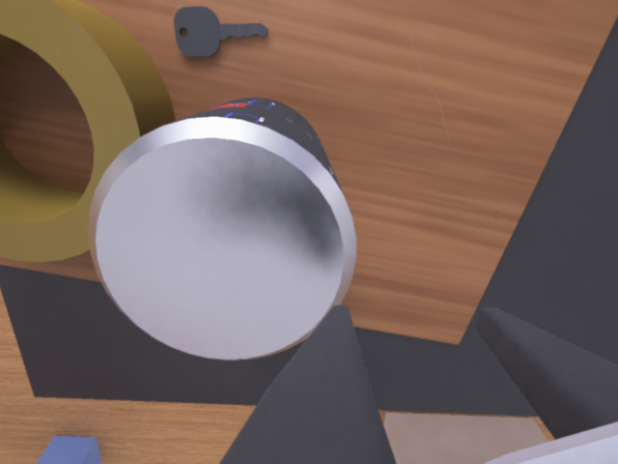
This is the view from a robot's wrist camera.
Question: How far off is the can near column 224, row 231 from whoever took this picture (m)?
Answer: 0.092 m

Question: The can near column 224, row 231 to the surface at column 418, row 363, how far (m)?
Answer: 0.214 m

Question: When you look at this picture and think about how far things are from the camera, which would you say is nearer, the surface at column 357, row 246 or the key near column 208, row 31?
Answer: the key near column 208, row 31

